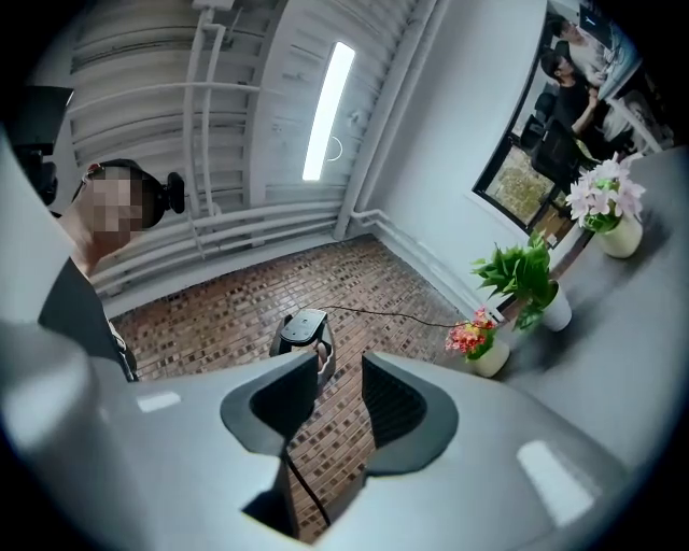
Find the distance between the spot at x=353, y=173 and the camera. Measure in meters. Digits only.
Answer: 1.90
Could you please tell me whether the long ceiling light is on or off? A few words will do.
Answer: It is switched on
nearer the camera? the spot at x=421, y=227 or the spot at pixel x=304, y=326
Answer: spot at pixel x=304, y=326
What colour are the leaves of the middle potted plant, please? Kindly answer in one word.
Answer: Green
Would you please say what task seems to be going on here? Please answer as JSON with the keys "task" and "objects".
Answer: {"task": "handling or arranging potted plants with a gripper", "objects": ["potted plants", "gripper"]}
